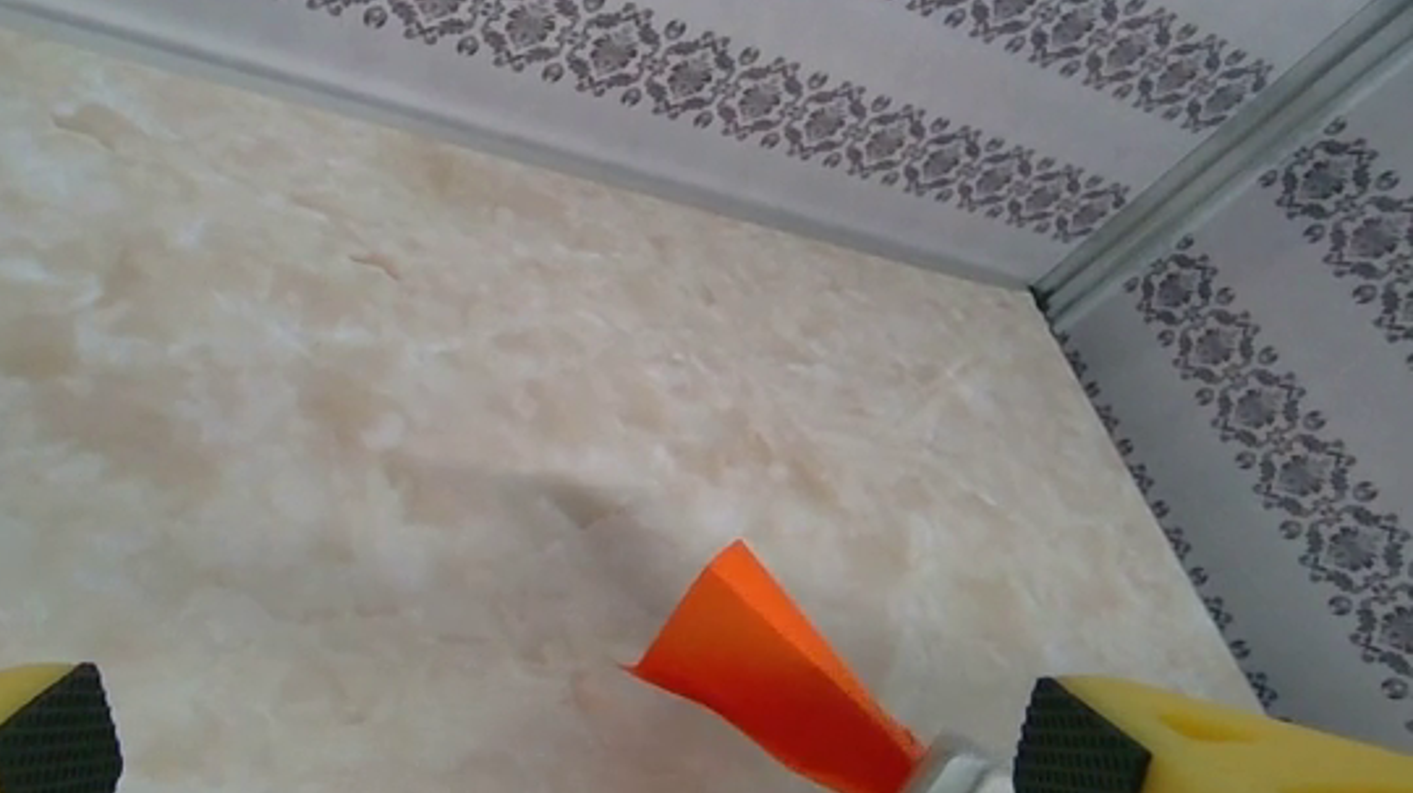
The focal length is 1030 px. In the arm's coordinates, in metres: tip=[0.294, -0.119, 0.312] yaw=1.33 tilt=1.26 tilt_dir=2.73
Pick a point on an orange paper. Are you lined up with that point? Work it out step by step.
Orange paper: at (736, 650)
Spot straight below the gripper: below the picture
Gap right in the picture ≈ 0.178 m
Gap up in the picture ≈ 0.140 m
Picture right, in the arm's axes = (cos(yaw), sin(yaw)) = (cos(1.33), sin(1.33)) = (0.238, 0.971)
Picture up, in the arm's axes = (-sin(yaw), cos(yaw)) = (-0.971, 0.238)
Move = gap right × picture right + gap up × picture up = 0.178 × (0.238, 0.971) + 0.140 × (-0.971, 0.238) = (-0.094, 0.206) m
Goal = tip + move = (0.294, -0.119) + (-0.094, 0.206) = (0.200, 0.087) m
Distance to move = √((-0.094)² + 0.206²) = 0.226 m
Lined up (within 0.02 m)? 0.226 ≥ 0.02, so no
